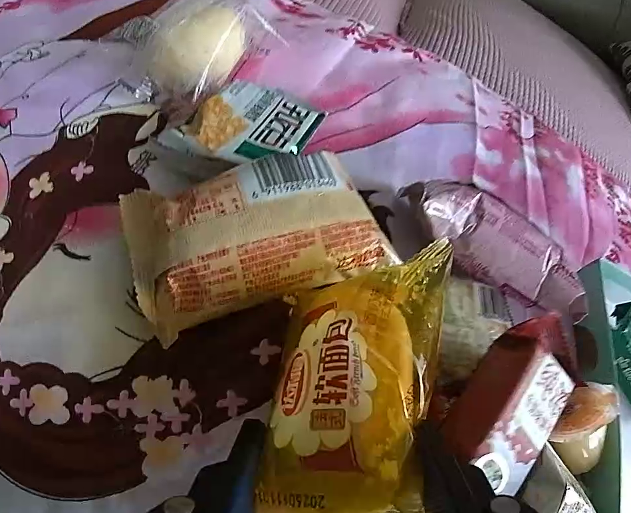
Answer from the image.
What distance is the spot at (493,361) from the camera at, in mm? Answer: Around 149 millimetres.
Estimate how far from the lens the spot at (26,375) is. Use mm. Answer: Around 120 millimetres.
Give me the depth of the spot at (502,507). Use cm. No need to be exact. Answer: Around 6 centimetres.
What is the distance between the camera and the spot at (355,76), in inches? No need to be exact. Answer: Around 11 inches.
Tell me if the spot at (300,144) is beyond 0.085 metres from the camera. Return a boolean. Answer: True
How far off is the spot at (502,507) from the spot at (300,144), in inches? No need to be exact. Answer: Around 6 inches.
